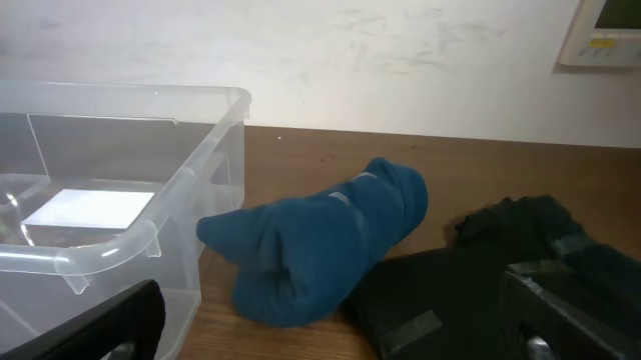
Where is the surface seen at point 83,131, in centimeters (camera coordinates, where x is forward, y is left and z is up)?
(41.5, 30.2, 6.1)

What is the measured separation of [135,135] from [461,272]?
1.318ft

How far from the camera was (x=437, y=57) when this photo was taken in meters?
0.548

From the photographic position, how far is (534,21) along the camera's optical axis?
509 mm

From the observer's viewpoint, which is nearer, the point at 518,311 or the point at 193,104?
the point at 518,311

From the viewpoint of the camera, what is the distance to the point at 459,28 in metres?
0.522

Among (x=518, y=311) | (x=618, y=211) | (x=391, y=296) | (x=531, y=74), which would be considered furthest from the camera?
(x=531, y=74)

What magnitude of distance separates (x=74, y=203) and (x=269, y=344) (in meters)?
0.321

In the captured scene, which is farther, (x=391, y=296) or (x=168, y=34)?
(x=168, y=34)

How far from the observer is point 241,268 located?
243 mm

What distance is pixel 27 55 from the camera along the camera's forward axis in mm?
608

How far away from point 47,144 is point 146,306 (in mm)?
472

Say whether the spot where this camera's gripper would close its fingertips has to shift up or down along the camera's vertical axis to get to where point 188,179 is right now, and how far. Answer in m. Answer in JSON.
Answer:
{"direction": "up", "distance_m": 0.034}

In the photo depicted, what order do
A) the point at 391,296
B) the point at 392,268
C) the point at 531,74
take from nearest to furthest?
the point at 391,296, the point at 392,268, the point at 531,74

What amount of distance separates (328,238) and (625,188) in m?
0.515

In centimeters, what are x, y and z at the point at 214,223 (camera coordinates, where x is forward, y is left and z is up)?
(24.4, 7.7, -3.4)

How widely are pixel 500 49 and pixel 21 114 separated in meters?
0.704

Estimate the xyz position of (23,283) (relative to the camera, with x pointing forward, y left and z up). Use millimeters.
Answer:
(177, 162, -58)

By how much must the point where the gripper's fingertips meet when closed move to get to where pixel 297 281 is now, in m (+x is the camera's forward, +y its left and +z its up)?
(0.106, 0.012, -0.029)

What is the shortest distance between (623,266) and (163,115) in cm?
47.3

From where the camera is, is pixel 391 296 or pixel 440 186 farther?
pixel 440 186

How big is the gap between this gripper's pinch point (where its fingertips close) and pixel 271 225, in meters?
0.127

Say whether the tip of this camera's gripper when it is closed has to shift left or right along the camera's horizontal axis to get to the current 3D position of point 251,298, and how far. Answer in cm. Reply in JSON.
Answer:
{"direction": "left", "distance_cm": 4.9}

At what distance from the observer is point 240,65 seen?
58.4 centimetres

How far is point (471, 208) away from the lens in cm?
42.3

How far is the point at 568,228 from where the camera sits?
299 mm

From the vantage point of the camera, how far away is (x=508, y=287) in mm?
89
